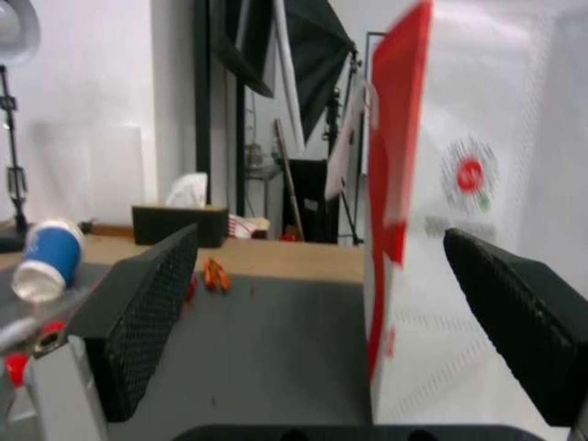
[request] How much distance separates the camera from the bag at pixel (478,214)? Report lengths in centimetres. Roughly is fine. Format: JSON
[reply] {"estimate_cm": 24}
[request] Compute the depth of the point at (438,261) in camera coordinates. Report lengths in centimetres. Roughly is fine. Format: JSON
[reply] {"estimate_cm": 25}
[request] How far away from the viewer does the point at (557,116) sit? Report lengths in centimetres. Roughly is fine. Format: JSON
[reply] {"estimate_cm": 21}
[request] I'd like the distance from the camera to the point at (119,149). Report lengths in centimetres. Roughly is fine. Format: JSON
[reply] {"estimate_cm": 82}
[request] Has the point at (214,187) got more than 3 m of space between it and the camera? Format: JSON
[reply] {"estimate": false}
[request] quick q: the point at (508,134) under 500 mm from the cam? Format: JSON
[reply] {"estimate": true}
